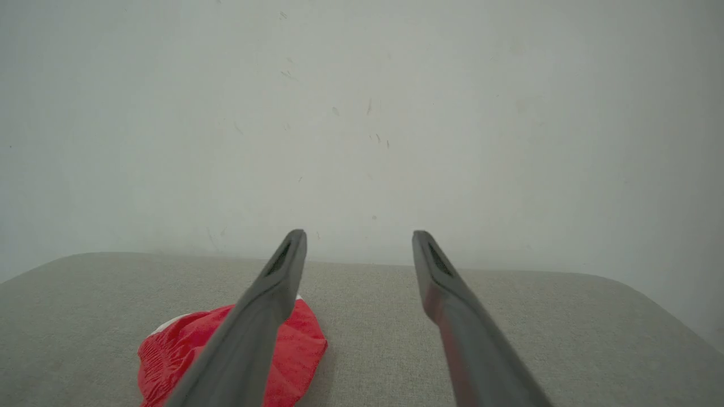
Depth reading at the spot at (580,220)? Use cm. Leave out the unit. 52.0
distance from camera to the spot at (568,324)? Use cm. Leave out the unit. 32.5
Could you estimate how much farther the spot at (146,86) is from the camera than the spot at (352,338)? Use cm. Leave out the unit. 23.8
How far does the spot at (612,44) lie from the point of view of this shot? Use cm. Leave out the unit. 41.9
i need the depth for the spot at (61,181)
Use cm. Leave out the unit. 65.4
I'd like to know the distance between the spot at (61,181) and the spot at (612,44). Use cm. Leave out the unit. 118.0
